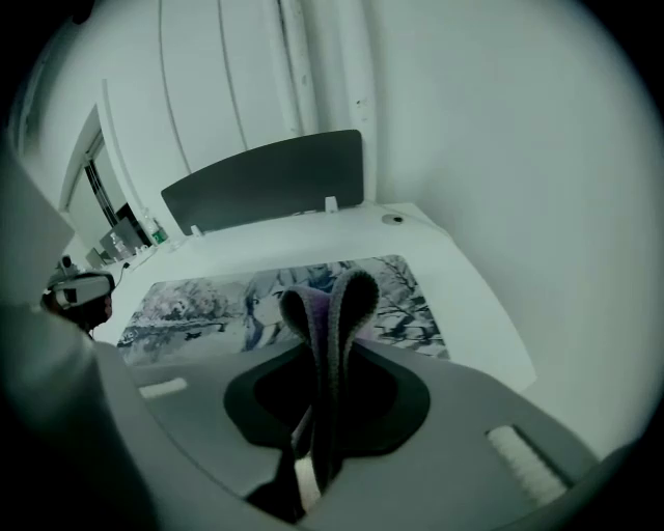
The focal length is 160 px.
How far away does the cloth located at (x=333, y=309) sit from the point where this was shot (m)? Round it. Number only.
0.08
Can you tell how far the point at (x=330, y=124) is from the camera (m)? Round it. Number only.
0.45
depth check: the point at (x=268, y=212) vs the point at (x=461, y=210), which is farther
point at (x=268, y=212)
